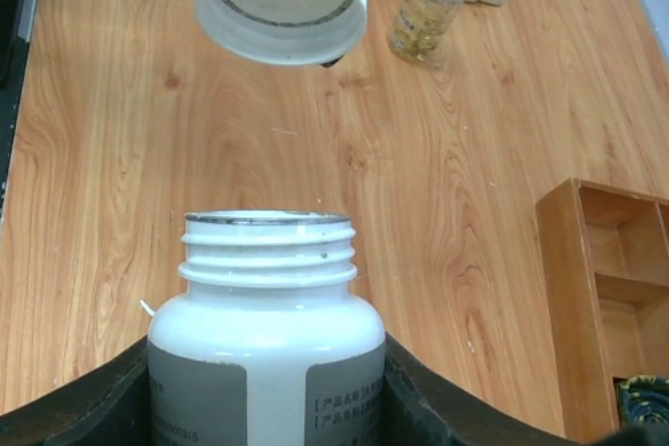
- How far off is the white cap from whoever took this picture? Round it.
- 11 cm
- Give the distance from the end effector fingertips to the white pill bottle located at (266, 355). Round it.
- 6 cm
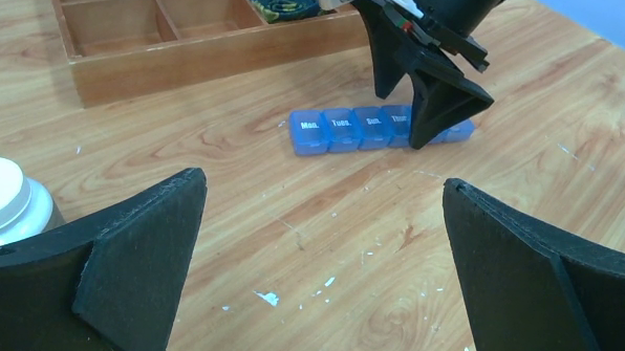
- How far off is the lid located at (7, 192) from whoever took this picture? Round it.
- 19 cm
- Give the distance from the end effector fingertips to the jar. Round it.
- 16 cm
